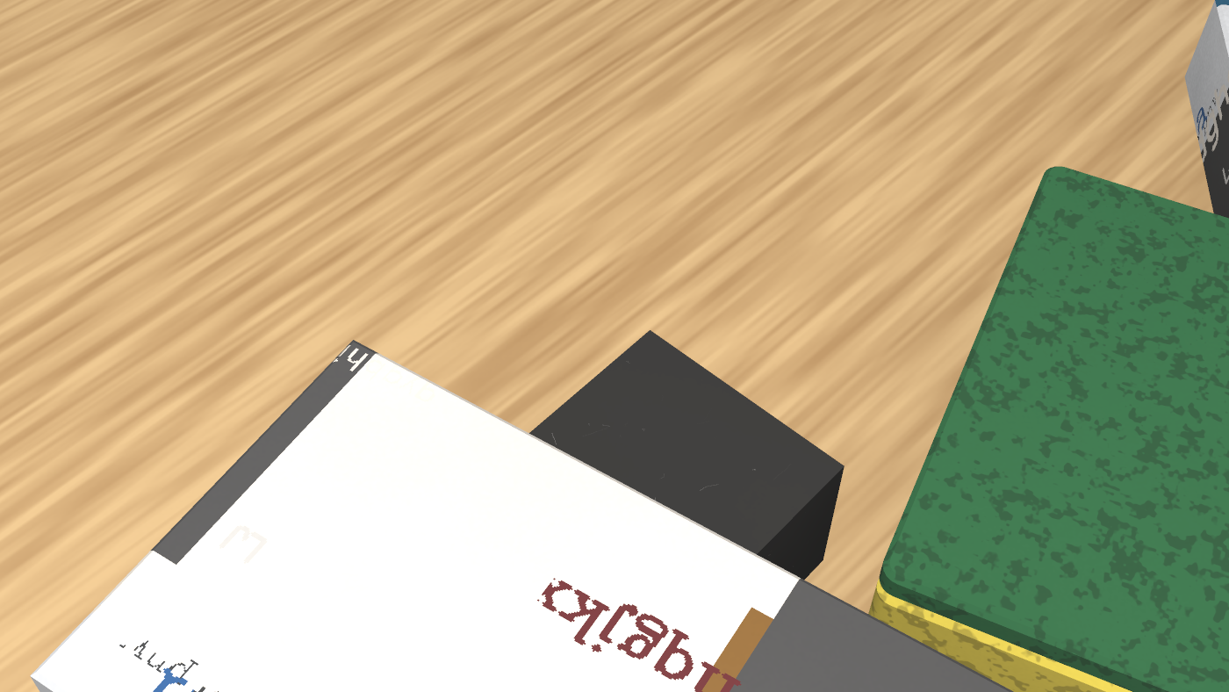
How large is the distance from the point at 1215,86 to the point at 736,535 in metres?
0.180

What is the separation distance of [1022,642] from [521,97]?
7.48 inches

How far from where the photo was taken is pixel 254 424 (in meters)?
0.311

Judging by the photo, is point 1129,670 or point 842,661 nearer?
point 842,661

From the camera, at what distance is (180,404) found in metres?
0.314

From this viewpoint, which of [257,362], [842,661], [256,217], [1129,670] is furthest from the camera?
[256,217]

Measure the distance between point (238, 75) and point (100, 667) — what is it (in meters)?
0.213

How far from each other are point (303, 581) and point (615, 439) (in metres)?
0.080

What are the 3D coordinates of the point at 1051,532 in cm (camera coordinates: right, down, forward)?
(7.2, 3.1, 25.4)

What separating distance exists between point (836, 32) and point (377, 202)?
4.98 inches

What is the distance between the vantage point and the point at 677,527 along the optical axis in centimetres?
21.0

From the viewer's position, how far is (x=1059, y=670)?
0.246 metres

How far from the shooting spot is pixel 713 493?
0.264 metres

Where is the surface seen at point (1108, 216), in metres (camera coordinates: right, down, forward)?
(0.097, -0.025, 0.299)

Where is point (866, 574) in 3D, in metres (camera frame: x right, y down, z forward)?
(0.048, 0.043, 0.291)

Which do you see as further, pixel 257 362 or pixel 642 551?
pixel 257 362

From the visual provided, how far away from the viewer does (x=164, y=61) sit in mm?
380

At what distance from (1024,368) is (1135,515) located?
34 millimetres

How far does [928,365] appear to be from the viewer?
0.323m

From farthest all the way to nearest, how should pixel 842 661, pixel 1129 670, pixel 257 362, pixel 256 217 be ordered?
pixel 256 217 → pixel 257 362 → pixel 1129 670 → pixel 842 661

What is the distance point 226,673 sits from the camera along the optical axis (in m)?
0.196

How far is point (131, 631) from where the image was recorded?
0.653 ft
